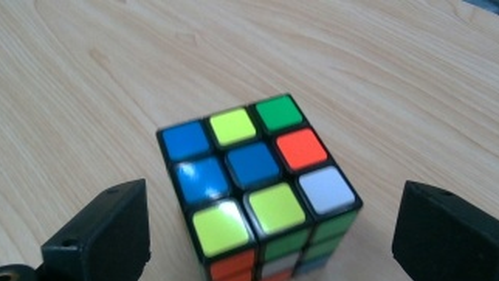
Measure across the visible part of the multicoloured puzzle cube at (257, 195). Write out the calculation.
True size ≈ 5.3 cm
Edge pixels: (187, 219), (338, 169)
Apparent size = √((338 - 187)² + (219 - 169)²) = 159 px
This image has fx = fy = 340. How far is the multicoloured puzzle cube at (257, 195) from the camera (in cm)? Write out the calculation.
Distance = focal length · true size / apparent size = 340 · 5.3 / 159 = 11.3 cm
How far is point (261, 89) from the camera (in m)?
0.218
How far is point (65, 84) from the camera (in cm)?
22.1
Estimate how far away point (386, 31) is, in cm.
25.2
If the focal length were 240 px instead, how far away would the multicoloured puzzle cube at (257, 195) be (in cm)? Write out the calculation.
Distance = focal length · true size / apparent size = 240 · 5.3 / 159 = 8.0 cm
